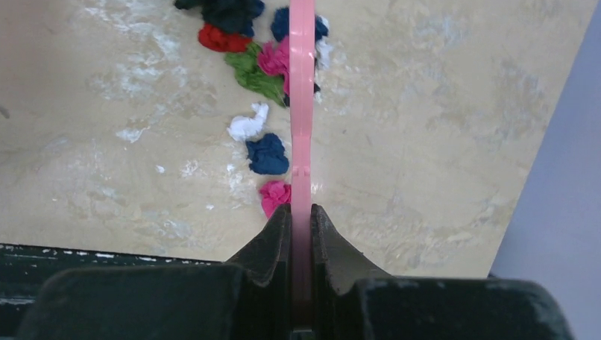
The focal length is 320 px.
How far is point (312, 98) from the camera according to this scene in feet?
0.421

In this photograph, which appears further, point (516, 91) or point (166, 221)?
point (516, 91)

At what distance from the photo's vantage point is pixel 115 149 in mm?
345

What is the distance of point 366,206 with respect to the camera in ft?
1.436

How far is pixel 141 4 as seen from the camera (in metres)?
0.316

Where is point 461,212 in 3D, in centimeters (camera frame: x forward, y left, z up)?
(48.0, -24.3, -6.4)

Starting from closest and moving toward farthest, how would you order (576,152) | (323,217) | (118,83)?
(323,217) → (118,83) → (576,152)

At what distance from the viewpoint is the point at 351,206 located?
0.432 metres

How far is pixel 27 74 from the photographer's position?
0.310 meters

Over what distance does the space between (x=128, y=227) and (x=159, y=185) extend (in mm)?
62

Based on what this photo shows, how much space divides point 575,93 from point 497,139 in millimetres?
132

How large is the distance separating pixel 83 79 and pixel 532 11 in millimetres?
541

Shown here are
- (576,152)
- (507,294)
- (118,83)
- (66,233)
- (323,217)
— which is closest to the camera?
(507,294)

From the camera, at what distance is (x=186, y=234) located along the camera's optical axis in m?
0.388

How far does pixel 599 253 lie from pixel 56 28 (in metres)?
0.669

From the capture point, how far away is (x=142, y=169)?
0.357 metres

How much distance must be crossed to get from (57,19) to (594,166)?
2.129 feet

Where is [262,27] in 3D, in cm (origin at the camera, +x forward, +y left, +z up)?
(34.7, 4.1, 15.2)

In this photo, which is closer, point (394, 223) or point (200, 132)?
point (200, 132)

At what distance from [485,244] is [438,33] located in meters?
0.334

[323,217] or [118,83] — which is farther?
[118,83]

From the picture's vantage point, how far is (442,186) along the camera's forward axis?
459 mm

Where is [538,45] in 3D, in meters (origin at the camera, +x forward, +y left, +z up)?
(0.434, -0.326, 0.171)
